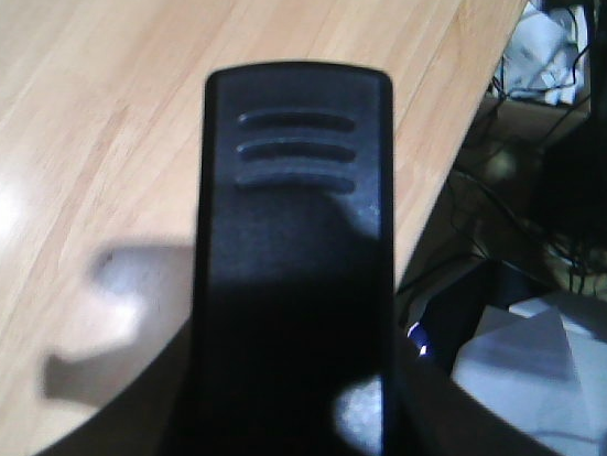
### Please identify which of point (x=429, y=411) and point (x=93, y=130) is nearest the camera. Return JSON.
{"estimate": "point (x=429, y=411)"}

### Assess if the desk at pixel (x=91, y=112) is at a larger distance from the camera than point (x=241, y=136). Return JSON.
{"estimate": true}

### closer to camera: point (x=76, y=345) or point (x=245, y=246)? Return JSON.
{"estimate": "point (x=245, y=246)"}

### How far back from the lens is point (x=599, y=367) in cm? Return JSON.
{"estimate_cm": 70.2}

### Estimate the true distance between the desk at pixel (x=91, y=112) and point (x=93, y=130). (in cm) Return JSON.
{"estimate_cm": 1.3}

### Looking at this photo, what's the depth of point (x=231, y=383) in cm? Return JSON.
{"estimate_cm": 7.9}

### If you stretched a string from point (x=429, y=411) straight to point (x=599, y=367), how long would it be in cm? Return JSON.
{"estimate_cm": 72.9}

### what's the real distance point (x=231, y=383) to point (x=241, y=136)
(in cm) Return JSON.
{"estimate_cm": 4.1}

